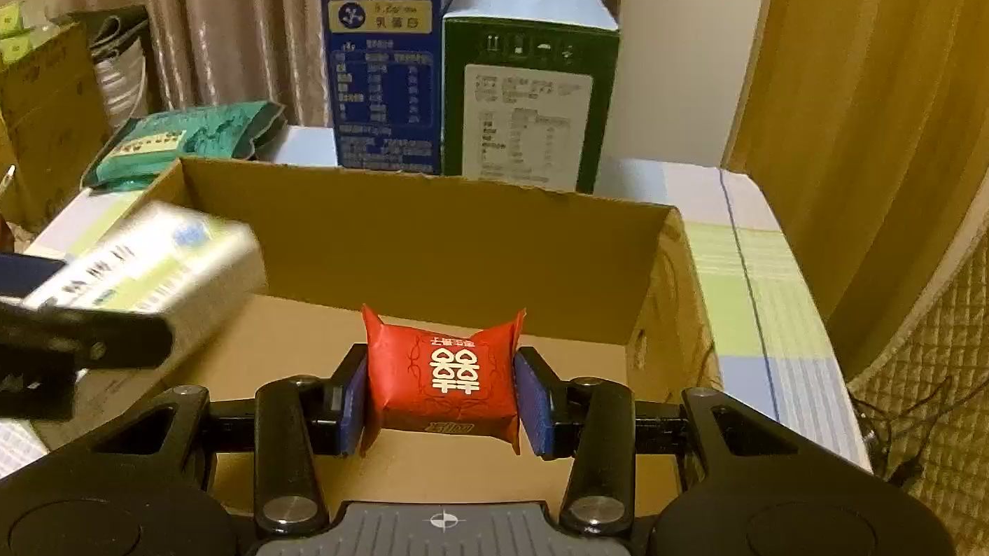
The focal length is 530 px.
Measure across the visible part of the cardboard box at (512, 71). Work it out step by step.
Actual size: about 12.0 cm
Edges: (445, 65), (612, 82)
Size in pixels = sqrt((612 - 445)^2 + (82 - 65)^2) = 168 px
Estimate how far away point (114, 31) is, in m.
1.191
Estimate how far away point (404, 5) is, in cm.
34.8
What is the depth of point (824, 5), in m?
0.418
